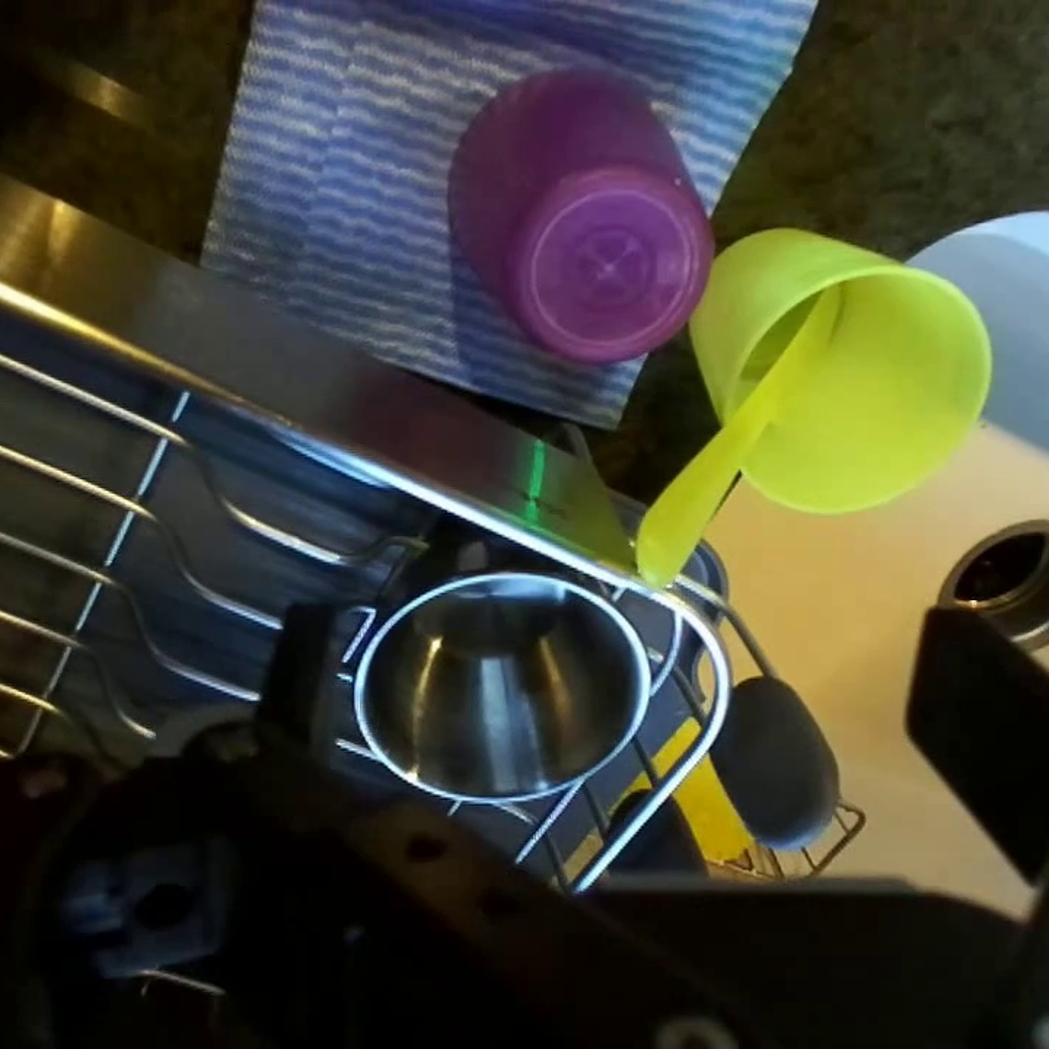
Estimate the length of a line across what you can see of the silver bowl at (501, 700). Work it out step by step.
True size ~ 9.1 cm
Opposite edges: (351, 687), (649, 687)
Size in pixels = 649 - 351 = 298 px
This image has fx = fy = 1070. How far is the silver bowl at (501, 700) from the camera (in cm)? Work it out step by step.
Depth = focal length * true size / size in pixels = 1070 * 9.1 / 298 = 32.7 cm
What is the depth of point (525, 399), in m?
0.385
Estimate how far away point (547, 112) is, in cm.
31.0
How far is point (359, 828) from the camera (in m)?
0.094
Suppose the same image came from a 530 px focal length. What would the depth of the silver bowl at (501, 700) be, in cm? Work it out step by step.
Depth = focal length * true size / size in pixels = 530 * 9.1 / 298 = 16.2 cm
